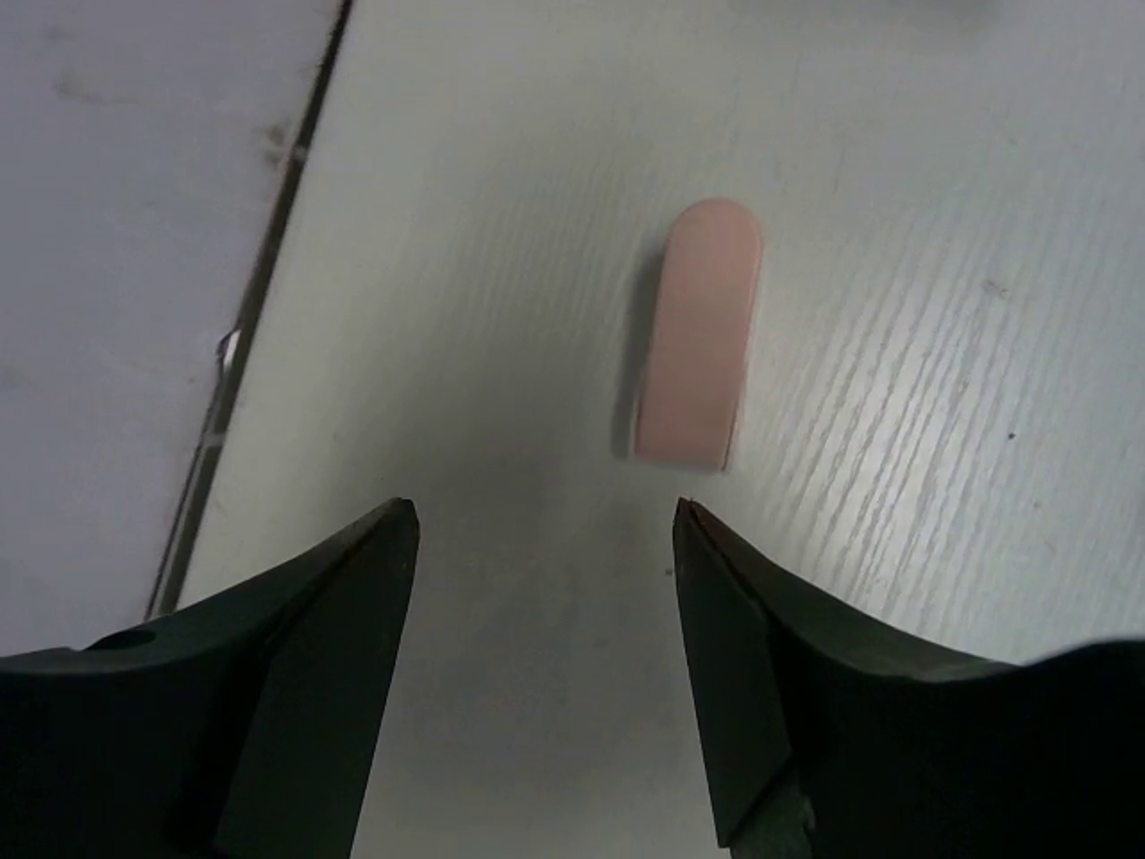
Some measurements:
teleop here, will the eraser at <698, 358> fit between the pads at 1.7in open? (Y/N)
Y
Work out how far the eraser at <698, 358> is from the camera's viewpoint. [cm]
Roughly 16cm from the viewpoint.
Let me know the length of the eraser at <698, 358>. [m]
About 0.06m.
